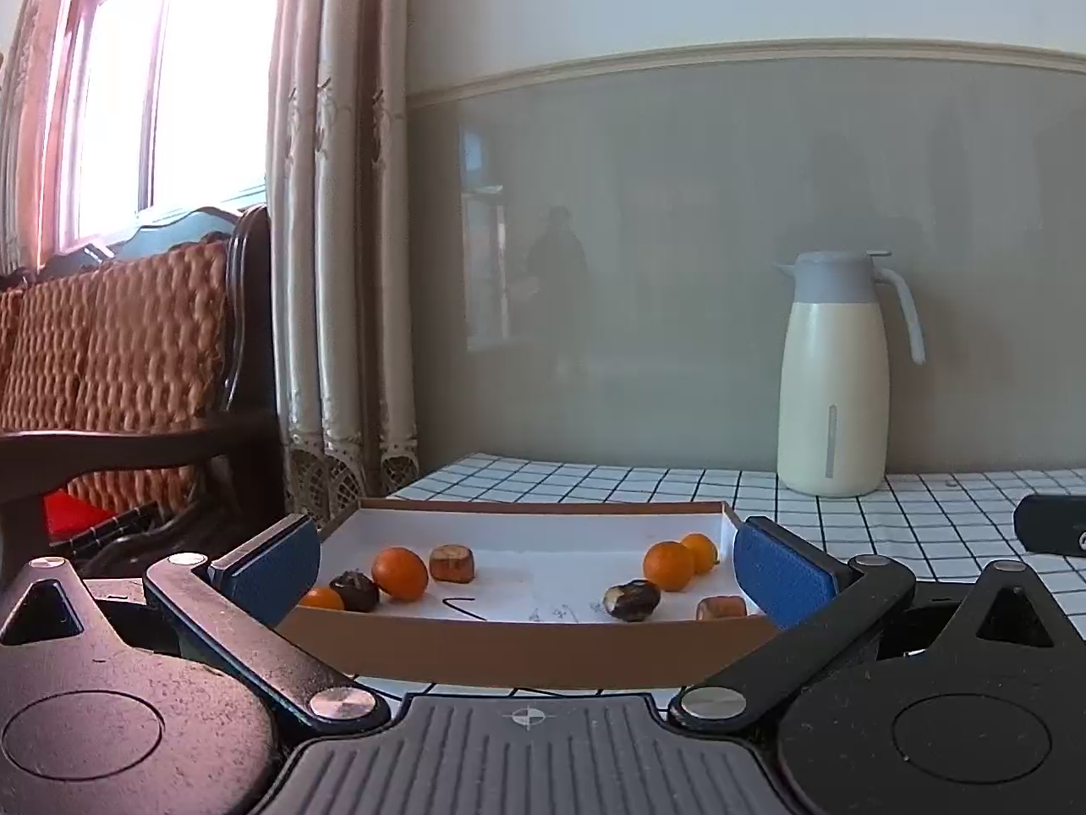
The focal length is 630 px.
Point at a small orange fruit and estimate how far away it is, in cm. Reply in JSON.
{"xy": [400, 573], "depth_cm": 44.1}
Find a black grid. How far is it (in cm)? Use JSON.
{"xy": [945, 526], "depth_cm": 51.6}
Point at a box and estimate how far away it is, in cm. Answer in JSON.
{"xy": [545, 630], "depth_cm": 32.9}
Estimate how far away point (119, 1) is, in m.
1.456
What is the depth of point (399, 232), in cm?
88.4
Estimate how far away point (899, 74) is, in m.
0.666
